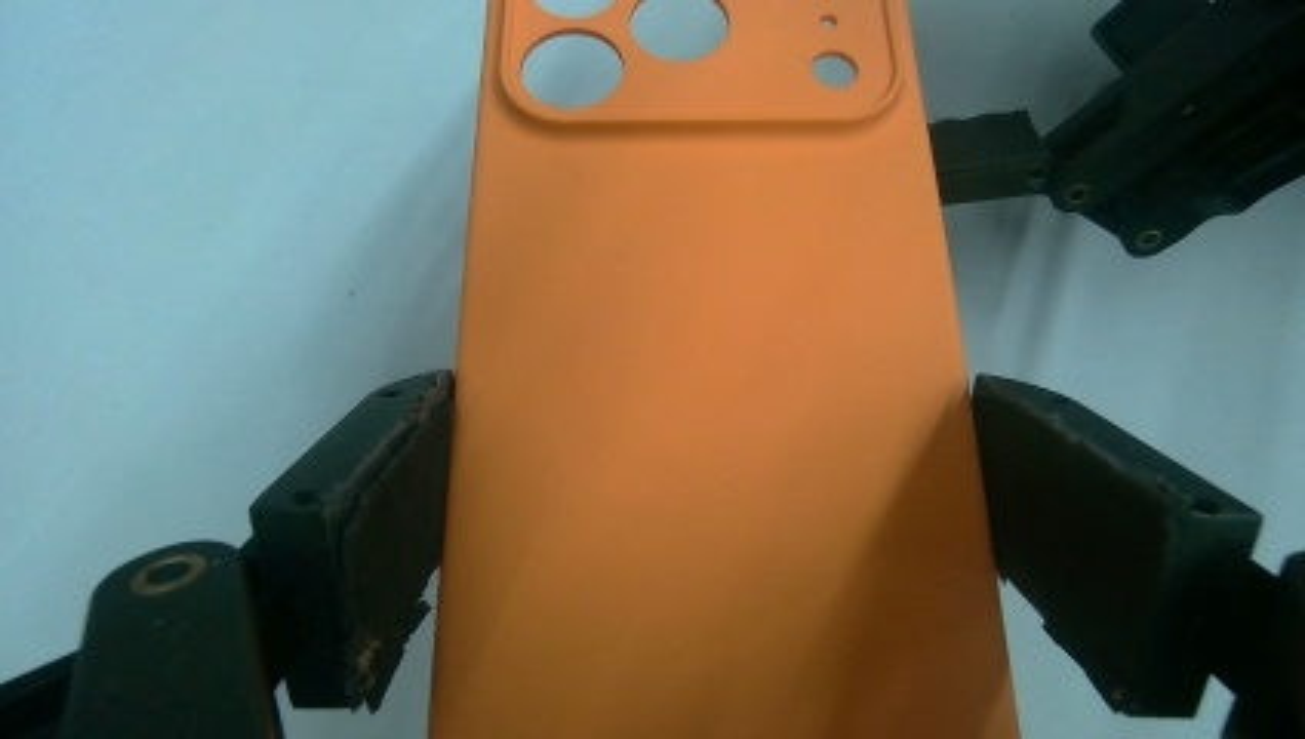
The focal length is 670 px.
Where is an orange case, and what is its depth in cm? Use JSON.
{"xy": [721, 580], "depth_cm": 7.8}
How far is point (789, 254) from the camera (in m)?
0.090
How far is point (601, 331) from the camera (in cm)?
8.6
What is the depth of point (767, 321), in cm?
8.7
